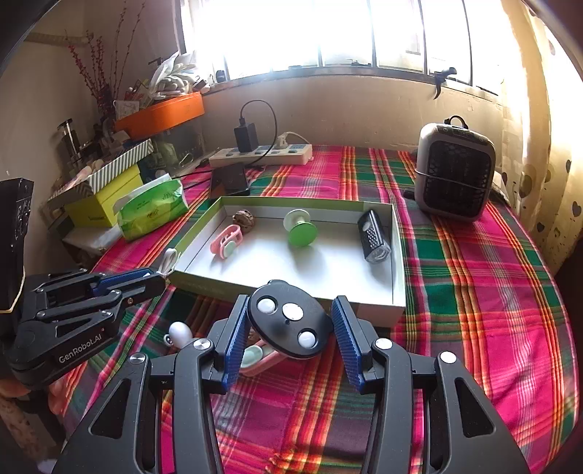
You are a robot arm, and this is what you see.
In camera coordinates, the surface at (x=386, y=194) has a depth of 13in.
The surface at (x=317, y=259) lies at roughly 10in from the camera.
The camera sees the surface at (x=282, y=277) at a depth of 9in.
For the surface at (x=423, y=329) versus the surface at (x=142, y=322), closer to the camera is the surface at (x=423, y=329).
